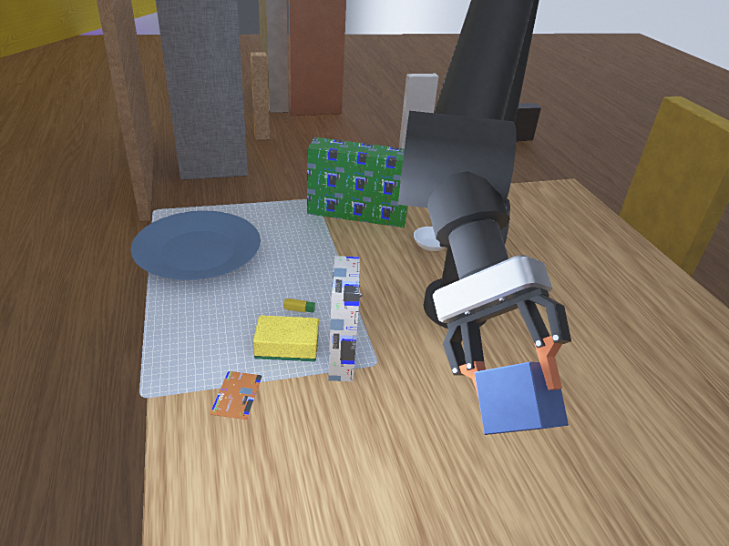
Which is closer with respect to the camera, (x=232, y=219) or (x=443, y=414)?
(x=443, y=414)

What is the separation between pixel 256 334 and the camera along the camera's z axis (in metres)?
0.900

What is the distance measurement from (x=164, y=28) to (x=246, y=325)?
1940mm

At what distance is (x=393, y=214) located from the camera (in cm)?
124.4

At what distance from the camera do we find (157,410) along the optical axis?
0.817 meters

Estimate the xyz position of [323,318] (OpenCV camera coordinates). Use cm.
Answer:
(-7.1, 7.9, 100.1)

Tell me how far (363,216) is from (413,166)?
74.9 centimetres

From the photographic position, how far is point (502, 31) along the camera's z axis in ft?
1.934

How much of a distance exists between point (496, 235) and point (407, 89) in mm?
2242

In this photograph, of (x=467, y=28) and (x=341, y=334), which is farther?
(x=341, y=334)

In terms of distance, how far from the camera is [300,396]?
85.6 cm

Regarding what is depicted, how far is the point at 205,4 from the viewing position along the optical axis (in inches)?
94.80

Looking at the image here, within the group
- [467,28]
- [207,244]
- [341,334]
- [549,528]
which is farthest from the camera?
[207,244]

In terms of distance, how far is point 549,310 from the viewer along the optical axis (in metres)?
0.458

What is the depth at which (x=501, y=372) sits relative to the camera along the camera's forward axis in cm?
46.1

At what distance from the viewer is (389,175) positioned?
3.910 feet

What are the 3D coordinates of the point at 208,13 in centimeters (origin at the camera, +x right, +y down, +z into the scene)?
(-66.1, -110.1, 243.1)

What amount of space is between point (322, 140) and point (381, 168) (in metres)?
0.147

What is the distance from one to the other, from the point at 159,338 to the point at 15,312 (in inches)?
54.16

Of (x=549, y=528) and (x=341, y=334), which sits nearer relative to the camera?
(x=549, y=528)

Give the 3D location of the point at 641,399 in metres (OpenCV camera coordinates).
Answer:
(0.430, 0.198, 0.894)

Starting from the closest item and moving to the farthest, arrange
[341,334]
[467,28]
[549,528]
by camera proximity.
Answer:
[467,28], [549,528], [341,334]

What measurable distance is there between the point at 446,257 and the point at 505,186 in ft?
1.501
